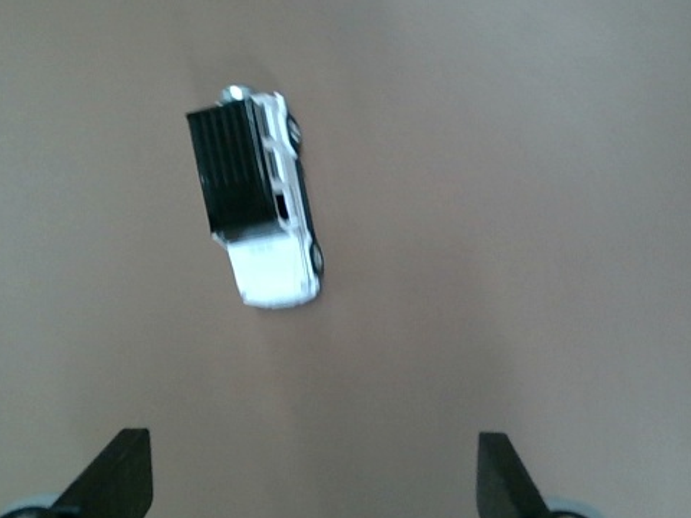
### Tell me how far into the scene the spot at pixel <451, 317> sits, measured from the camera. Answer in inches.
11.5 inches

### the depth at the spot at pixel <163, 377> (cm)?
33.4 centimeters

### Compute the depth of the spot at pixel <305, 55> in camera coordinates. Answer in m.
0.290 meters

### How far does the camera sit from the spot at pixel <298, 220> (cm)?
28.7 centimeters

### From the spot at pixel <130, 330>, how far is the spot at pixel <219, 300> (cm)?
6.2 centimeters

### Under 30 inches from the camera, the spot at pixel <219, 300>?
Yes

